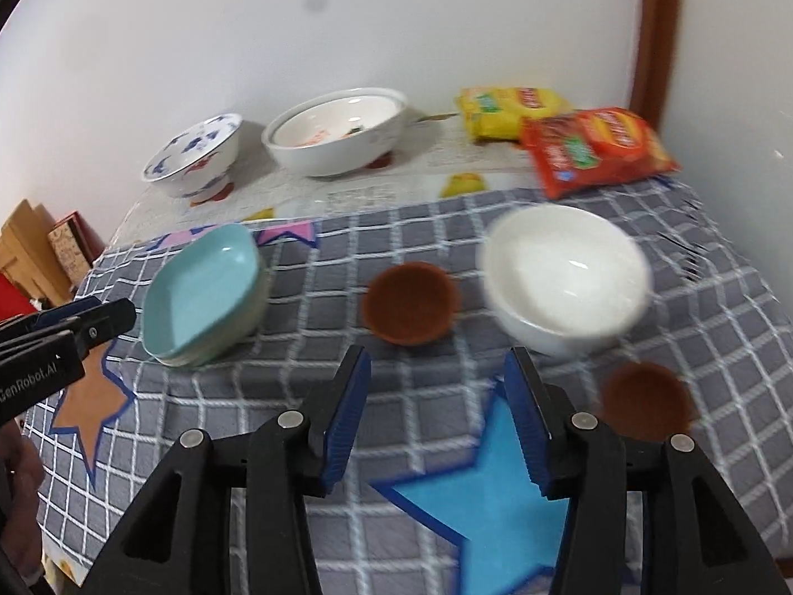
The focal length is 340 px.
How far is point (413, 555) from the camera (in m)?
0.13
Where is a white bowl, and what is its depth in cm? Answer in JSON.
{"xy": [565, 273], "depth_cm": 22.9}
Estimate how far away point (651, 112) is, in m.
0.45
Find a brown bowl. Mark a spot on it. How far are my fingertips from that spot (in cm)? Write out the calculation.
Where the fingertips would meet: pixel (440, 362), depth ~ 12.9 cm
Brown bowl: pixel (411, 303), depth ~ 22.5 cm
Ahead = object depth - fingertip depth = 22.5 - 12.9 = 9.6 cm
Right of the fingertips ~ -1.8 cm
Down from the fingertips ~ -1.3 cm
Straight-line distance = sqrt(ahead**2 + right**2 + down**2) = sqrt(9.6**2 + (-1.8)**2 + (-1.3)**2) = 9.9 cm
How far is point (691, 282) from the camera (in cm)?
22.0
